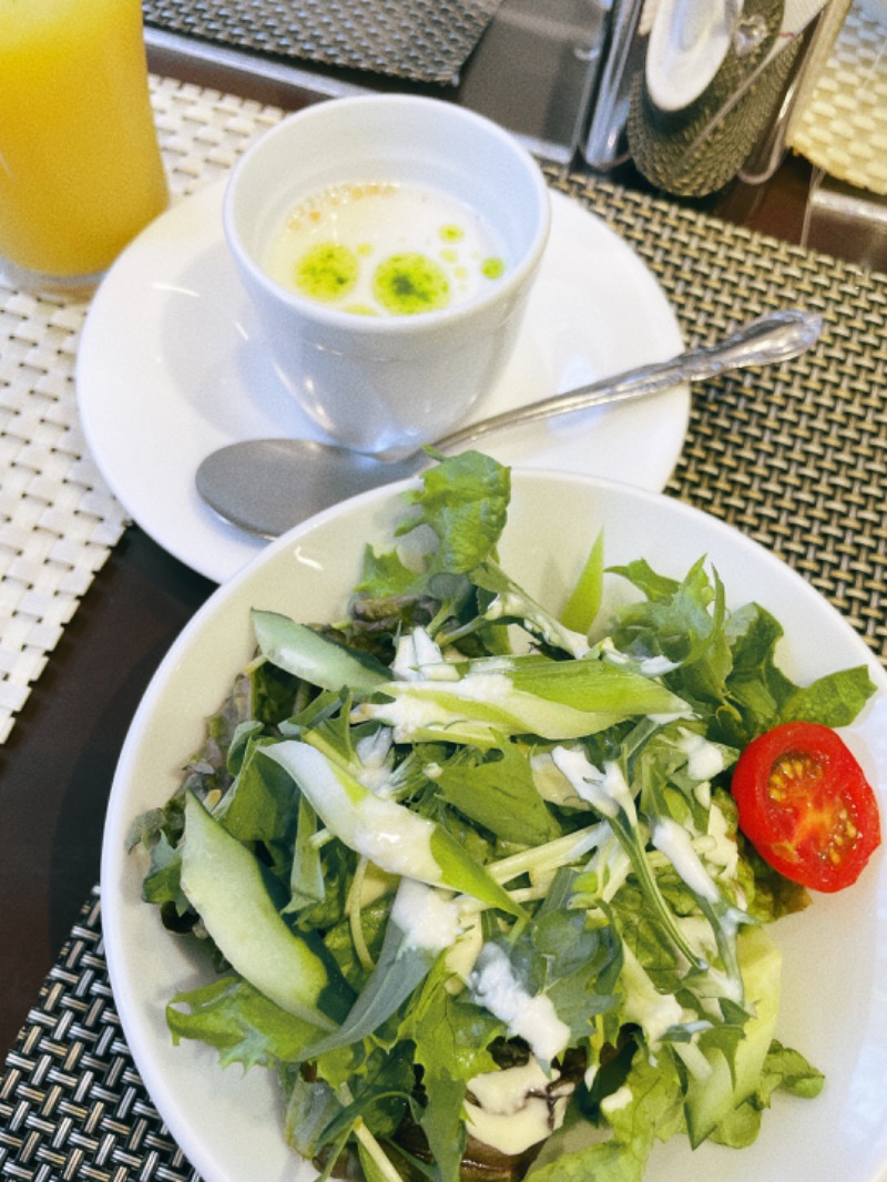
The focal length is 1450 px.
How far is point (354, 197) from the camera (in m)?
0.393
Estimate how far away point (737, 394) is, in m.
0.410
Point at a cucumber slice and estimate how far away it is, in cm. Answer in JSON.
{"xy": [254, 925], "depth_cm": 28.2}
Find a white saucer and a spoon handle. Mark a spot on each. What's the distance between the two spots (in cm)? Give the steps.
White saucer: at (233, 389), depth: about 38.6 cm
Spoon handle: at (663, 376), depth: about 37.6 cm
Offset in the image plane: about 11.3 cm
Depth offset = 38.6 - 37.6 = 1.0 cm
Straight-line distance = sqrt(offset in the image plane^2 + depth offset^2) = sqrt(11.3^2 + 1.0^2) = 11.3 cm
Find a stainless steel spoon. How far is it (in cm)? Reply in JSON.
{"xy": [342, 470], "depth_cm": 37.2}
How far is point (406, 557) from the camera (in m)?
0.330
